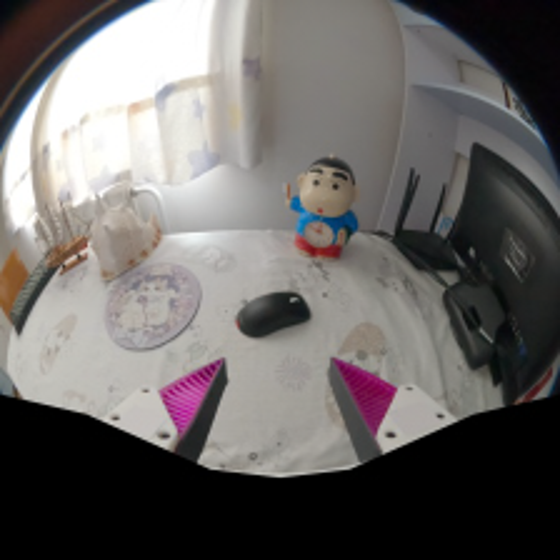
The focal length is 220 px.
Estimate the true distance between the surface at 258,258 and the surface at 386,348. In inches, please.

12.7 in

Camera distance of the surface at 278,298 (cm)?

37.0 cm

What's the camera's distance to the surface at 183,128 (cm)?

43.5 cm

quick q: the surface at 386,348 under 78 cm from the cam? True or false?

True

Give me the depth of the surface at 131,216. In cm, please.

42.5 cm

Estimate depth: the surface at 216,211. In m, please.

0.788 m

